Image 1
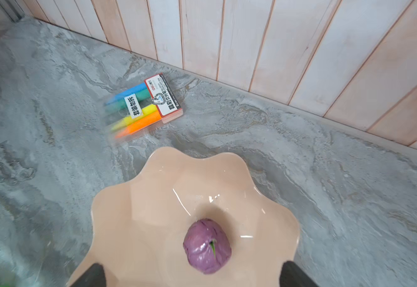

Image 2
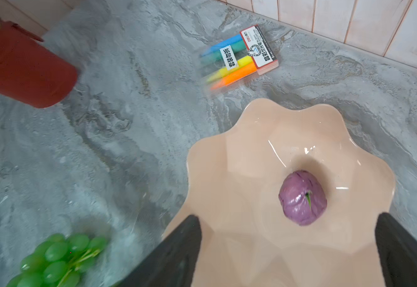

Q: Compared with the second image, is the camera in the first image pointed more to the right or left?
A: right
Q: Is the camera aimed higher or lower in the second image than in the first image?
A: lower
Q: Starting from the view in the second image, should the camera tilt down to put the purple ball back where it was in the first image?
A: no
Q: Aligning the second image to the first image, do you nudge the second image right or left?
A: left
